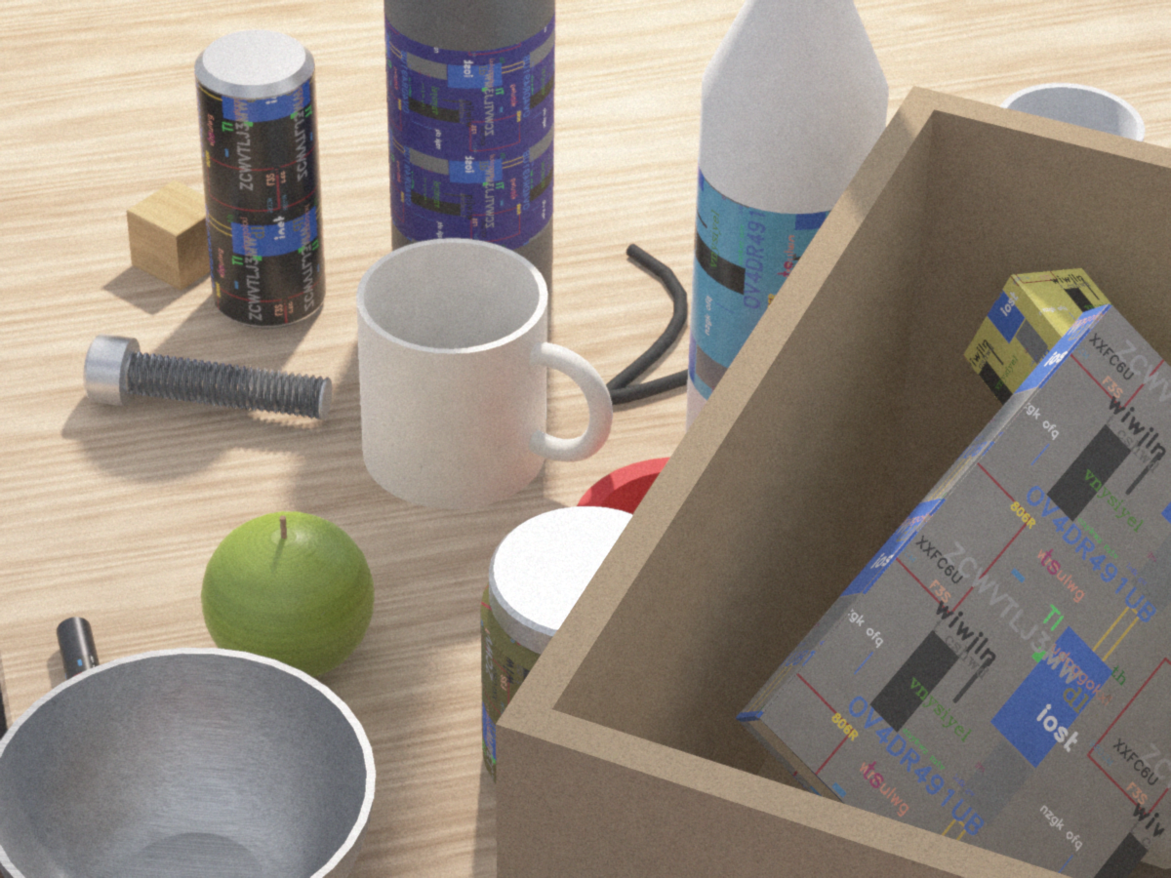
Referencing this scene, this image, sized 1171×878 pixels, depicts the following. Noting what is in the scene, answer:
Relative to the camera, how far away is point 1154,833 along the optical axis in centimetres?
105.4

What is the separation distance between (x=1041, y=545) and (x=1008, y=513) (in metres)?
0.017

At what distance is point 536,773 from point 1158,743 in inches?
10.42

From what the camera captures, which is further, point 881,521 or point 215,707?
point 881,521

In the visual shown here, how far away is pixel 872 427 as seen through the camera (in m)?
1.207

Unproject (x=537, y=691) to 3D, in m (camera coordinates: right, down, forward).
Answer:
(-0.014, 0.076, 0.910)

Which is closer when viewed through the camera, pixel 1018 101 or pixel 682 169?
pixel 1018 101

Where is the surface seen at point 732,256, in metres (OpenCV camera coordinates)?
(0.060, -0.075, 1.245)

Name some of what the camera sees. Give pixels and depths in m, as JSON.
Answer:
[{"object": "can", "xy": [262, 178], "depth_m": 1.343}, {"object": "mug", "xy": [463, 397], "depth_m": 1.268}]

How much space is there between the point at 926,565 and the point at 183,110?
0.632 metres

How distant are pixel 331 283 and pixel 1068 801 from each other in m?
0.520

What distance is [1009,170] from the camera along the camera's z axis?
1.157 metres

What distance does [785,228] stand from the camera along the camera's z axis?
1.226 m

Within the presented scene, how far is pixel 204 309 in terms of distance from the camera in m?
1.413

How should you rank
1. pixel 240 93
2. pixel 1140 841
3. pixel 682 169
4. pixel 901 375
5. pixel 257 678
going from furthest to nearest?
pixel 682 169, pixel 240 93, pixel 901 375, pixel 257 678, pixel 1140 841

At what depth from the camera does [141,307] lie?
1.414 metres

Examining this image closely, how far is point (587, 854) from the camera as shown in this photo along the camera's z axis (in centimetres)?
91.7

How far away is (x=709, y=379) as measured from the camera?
1.295 m
